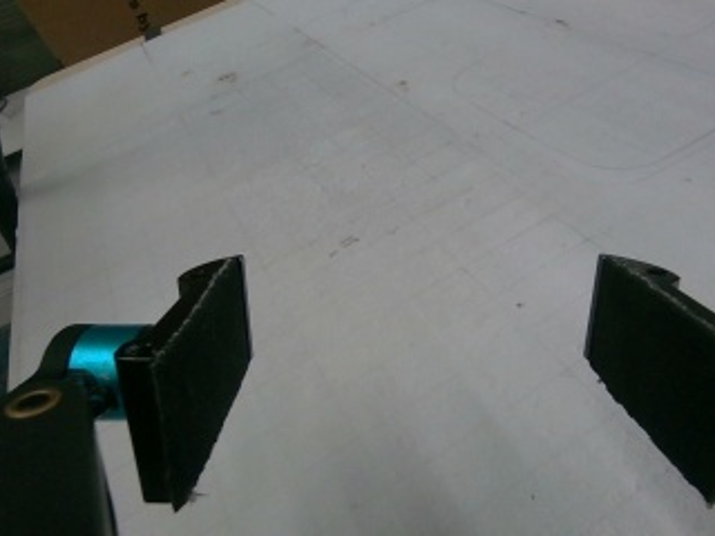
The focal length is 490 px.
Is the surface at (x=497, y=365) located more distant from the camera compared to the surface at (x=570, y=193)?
nope
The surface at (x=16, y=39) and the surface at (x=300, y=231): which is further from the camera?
the surface at (x=16, y=39)
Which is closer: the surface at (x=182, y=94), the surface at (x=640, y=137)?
the surface at (x=640, y=137)
